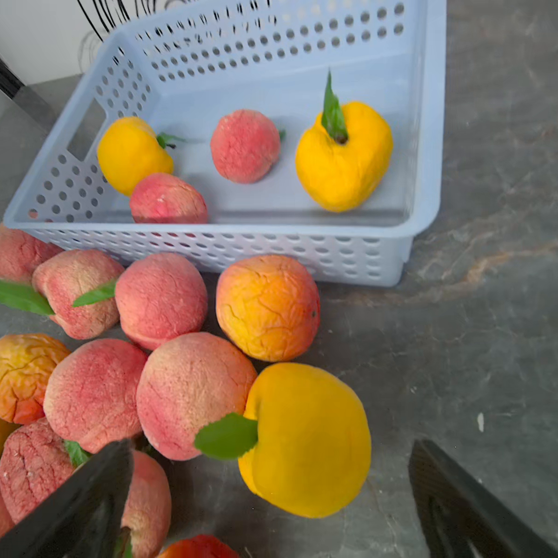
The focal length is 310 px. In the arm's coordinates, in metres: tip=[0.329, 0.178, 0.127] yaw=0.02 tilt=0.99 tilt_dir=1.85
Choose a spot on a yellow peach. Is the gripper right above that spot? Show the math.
Yellow peach: at (310, 435)
Going straight down, the gripper lands at: (315, 454)
Offset right in the image ≈ -0.002 m
Offset up in the image ≈ 0.007 m
Image right, in the arm's axes = (cos(yaw), sin(yaw)) = (cos(0.02), sin(0.02)) = (1.000, 0.020)
Image up, in the arm's axes = (-sin(yaw), cos(yaw)) = (-0.020, 1.000)
Move = offset right × image right + offset up × image up = -0.002 × (1.000, 0.020) + 0.007 × (-0.020, 1.000) = (-0.002, 0.007) m
Goal = tip + move = (0.329, 0.178) + (-0.002, 0.007) = (0.327, 0.185) m
Length of the move = √((-0.002)² + 0.007²) = 0.007 m
Lined up (within 0.02 m)? 0.007 < 0.02, so yes
